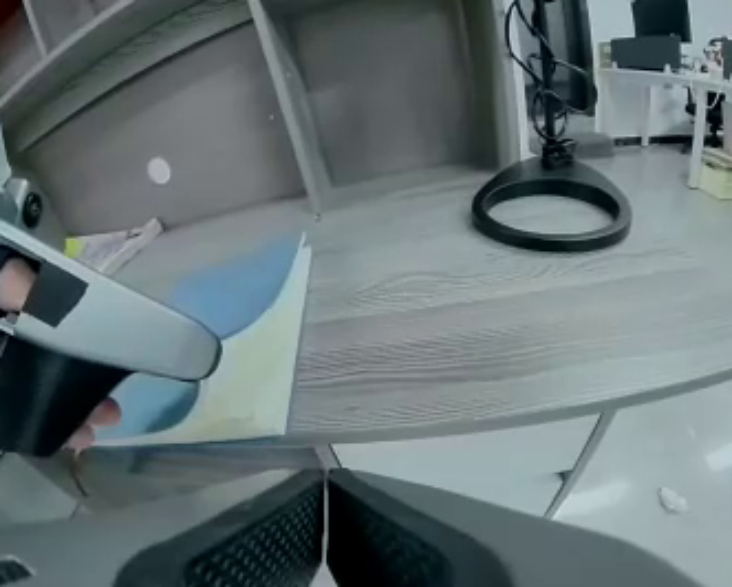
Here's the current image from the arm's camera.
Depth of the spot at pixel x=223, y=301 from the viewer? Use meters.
0.283 meters
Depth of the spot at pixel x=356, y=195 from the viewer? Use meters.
0.466 meters
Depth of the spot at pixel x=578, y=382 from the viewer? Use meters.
0.147 meters
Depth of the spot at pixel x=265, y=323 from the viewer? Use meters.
0.242 meters
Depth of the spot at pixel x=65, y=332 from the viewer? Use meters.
0.082 meters
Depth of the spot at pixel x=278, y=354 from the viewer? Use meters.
0.209 meters
